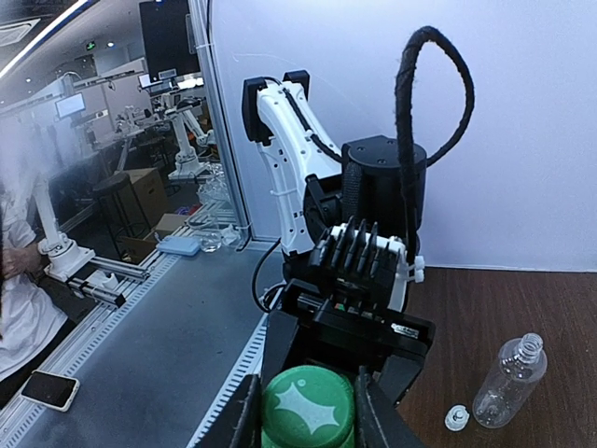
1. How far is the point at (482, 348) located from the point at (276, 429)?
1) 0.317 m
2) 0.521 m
2
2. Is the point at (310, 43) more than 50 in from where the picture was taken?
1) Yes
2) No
2
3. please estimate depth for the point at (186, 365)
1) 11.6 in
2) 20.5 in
2
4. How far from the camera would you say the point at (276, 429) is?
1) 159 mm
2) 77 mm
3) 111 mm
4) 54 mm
2
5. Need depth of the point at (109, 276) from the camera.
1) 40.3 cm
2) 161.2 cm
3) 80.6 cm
3
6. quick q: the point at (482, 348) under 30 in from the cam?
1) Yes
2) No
1
